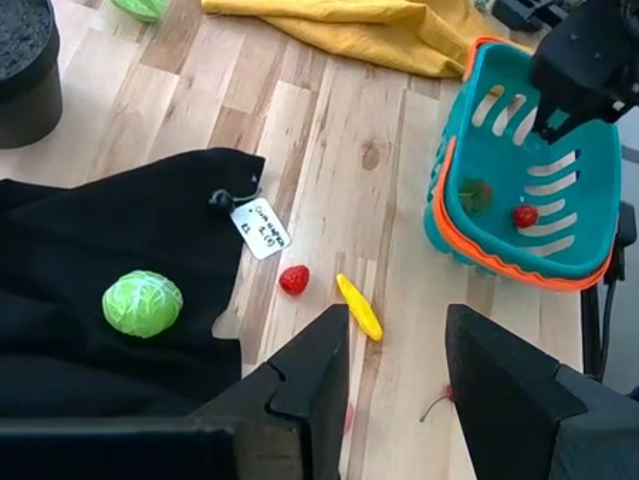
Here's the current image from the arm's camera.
> With x set to the lime-green ball's center column, would img[:, :x] contain the white tag seen at (259, 229)'s center?
no
> To hide the lime-green ball, which half of the photo should you cover, the left or right?
left
